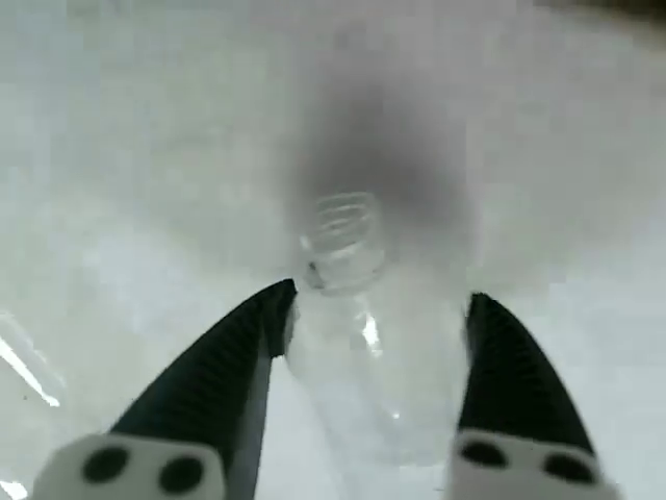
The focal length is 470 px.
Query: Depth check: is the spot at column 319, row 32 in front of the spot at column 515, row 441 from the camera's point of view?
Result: No.
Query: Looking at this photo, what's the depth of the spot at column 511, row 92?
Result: Around 5.1 in.
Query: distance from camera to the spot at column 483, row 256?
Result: Around 6.2 in.
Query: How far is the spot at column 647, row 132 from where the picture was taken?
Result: Around 5.2 in.
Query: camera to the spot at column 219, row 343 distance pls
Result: Around 4.3 in.
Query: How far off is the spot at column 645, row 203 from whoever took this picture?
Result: Around 5.6 in.
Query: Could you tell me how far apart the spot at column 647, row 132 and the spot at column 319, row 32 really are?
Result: Around 3.7 in.
